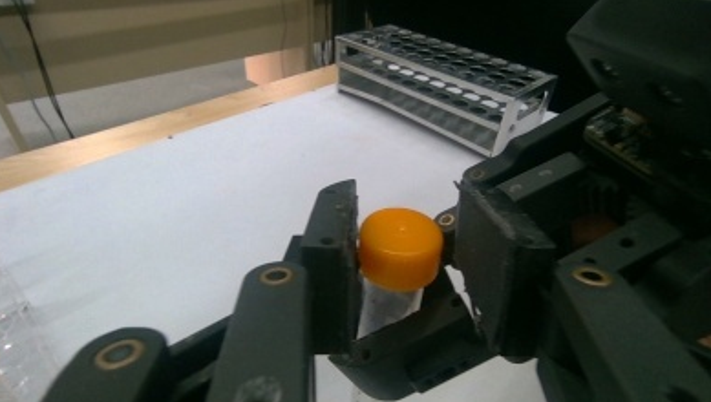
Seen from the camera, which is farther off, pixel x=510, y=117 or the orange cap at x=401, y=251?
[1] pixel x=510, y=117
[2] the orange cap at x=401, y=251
[1] pixel x=510, y=117
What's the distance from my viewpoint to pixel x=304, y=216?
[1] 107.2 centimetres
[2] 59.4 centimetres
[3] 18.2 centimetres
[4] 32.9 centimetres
[4] 32.9 centimetres
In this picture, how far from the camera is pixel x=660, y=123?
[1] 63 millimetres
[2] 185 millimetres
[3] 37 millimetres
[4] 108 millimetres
[4] 108 millimetres
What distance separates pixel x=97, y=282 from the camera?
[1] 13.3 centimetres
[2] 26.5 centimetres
[2] 26.5 centimetres
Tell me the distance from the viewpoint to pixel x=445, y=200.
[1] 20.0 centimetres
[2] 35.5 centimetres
[2] 35.5 centimetres
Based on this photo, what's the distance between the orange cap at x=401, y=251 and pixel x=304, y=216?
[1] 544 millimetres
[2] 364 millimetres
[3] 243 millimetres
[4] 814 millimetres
[3] 243 millimetres
